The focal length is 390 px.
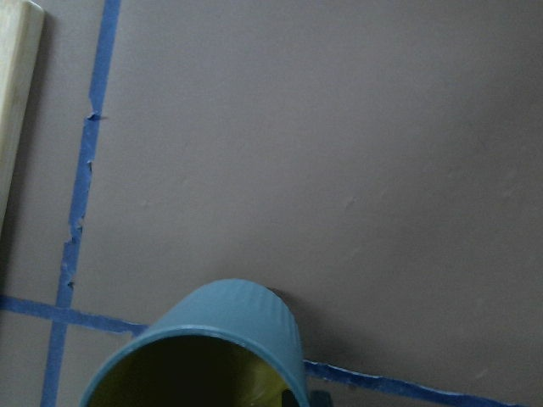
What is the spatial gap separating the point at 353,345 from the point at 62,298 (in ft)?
0.605

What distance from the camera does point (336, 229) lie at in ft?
0.778

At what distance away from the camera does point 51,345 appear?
249 millimetres

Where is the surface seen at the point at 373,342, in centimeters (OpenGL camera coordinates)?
(6.2, -8.6, -23.9)

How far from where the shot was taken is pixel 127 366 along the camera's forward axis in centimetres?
17.7

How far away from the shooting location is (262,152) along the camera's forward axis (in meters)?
0.237

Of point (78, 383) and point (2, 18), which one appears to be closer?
point (2, 18)

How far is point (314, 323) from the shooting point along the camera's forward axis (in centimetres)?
24.1

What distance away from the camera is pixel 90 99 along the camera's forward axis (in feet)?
0.786

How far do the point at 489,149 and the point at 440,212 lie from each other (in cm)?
4.6

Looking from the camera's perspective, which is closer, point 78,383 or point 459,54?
point 459,54

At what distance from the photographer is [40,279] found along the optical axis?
24.8 cm

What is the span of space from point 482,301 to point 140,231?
0.212 metres

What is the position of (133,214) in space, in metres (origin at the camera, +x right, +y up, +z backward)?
(-0.086, -0.008, -0.242)

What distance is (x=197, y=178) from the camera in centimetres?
23.9

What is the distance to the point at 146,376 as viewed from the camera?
18.9 centimetres

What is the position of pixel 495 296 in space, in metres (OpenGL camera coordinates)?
(0.134, -0.056, -0.234)

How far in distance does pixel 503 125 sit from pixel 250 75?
15.1 cm

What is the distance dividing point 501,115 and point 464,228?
0.227 feet

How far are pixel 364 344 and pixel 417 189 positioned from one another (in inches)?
3.92
